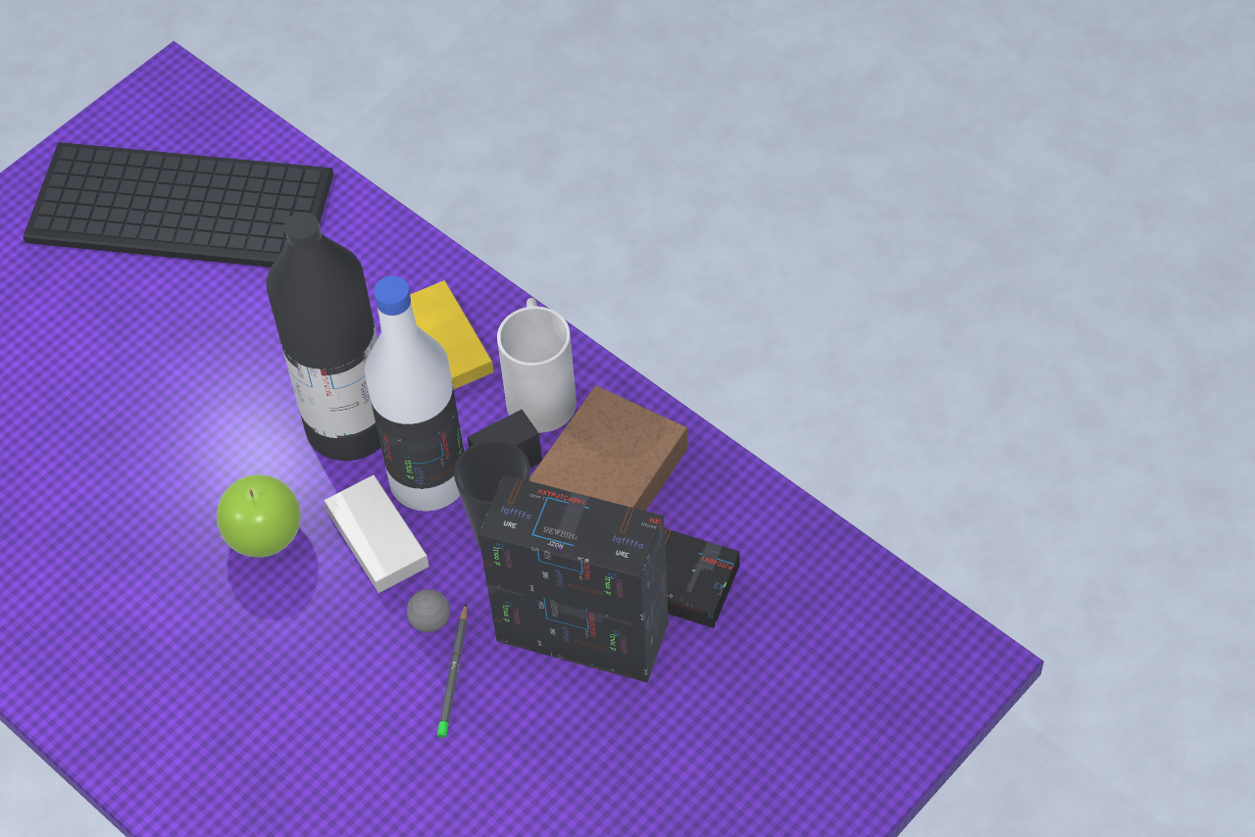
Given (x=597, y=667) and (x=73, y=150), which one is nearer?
(x=597, y=667)

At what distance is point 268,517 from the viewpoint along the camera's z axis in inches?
85.30

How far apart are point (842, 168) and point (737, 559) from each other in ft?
3.880

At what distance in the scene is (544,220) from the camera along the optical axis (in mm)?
3206

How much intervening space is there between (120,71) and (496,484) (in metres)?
1.455

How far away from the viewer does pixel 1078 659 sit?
2.802 metres

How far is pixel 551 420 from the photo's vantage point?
2.273 meters

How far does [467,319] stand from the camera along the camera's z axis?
7.682 feet

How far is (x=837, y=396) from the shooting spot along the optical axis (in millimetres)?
3026

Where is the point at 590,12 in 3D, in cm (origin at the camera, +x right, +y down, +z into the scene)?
(-5.4, -59.4, 341.9)

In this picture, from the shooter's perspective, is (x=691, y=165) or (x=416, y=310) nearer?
(x=416, y=310)

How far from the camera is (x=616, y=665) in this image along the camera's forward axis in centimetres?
212.1

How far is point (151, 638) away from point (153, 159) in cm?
57.0

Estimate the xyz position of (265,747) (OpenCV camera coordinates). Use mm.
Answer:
(-326, 296, 2107)

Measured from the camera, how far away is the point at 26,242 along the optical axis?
8.001 feet

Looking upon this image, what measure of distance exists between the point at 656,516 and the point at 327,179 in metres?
0.660

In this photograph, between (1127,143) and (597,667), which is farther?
(1127,143)

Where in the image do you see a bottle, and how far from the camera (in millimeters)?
[326, 338], 2109 millimeters

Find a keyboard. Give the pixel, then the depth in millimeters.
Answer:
[173,204], 2442 millimeters
